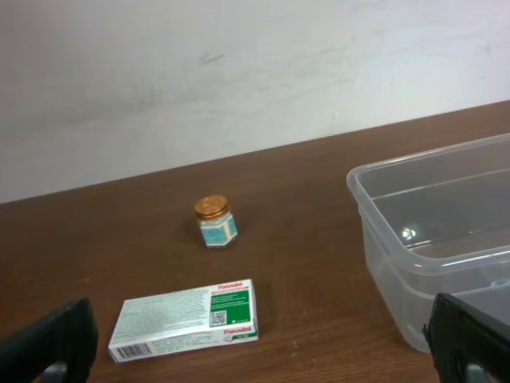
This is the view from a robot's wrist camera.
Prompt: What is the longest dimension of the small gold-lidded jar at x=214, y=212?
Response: 2.4in

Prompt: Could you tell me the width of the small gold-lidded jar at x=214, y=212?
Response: 1.5in

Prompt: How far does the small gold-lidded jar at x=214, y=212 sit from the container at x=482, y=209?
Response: 10.6in

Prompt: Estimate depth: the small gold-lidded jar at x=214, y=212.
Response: 15.3in

